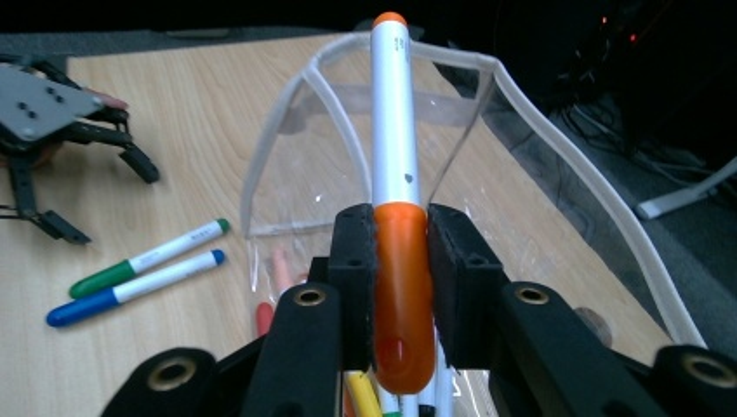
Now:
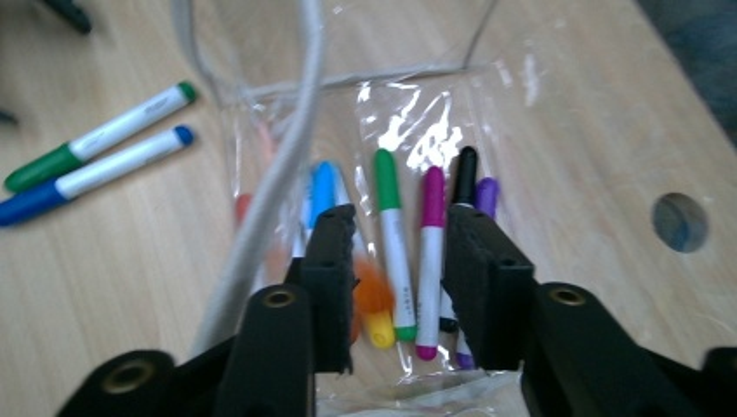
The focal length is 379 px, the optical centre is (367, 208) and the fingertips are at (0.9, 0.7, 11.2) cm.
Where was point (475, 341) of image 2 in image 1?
[448, 342]
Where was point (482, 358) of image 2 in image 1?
[458, 358]
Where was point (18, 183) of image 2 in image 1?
[79, 291]
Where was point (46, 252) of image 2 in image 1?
[88, 348]
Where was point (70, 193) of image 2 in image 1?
[122, 298]
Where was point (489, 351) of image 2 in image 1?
[462, 352]
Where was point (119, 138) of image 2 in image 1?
[168, 256]
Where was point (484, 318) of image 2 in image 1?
[454, 321]
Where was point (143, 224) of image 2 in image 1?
[175, 326]
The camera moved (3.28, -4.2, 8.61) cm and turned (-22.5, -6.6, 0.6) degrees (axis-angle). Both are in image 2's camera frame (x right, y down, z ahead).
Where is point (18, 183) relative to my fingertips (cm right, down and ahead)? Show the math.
In image 1: (79, 291)
Lens distortion: small
Corrected for the turn = (79, 291) rotated by (22.5, 6.6, -0.6) degrees = (145, 142)
Parallax in x = 145 - 18 = 127 px
Pixels from centre = 145 - 367 = -222 px
Depth = (focal length × move right - pixels from centre × move ahead) / parallax = (379 × 3.28 - (-222) × 8.61) / 127 = (1243.12 - (-1911.42)) / 127 = 3154.54 / 127 = 24.8 cm
Right of the camera ≈ -23.1 cm
Down from the camera ≈ -1.7 cm
From the fingertips = (right, down, depth) - fingertips = (-23.1, -1.7, 24.8) - (0.9, 0.7, 11.2) = (-24.0, -2.4, 13.6) cm
Between the fingers? no
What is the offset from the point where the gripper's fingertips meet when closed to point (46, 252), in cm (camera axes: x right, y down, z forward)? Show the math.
In image 1: (88, 348)
Lens distortion: small
Corrected for the turn = (88, 348) rotated by (22.5, 6.6, -0.6) degrees = (165, 191)
Parallax in x = 165 - 46 = 119 px
Pixels from centre = 165 - 367 = -202 px
Depth = (focal length × move right - pixels from centre × move ahead) / parallax = (379 × 3.28 - (-202) × 8.61) / 119 = (1243.12 - (-1739.22)) / 119 = 2982.34 / 119 = 25.1 cm
Right of the camera ≈ -21.6 cm
Down from the camera ≈ 3.0 cm
From the fingertips = (right, down, depth) - fingertips = (-21.6, 3.0, 25.1) - (0.9, 0.7, 11.2) = (-22.5, 2.3, 13.9) cm
Between the fingers? no
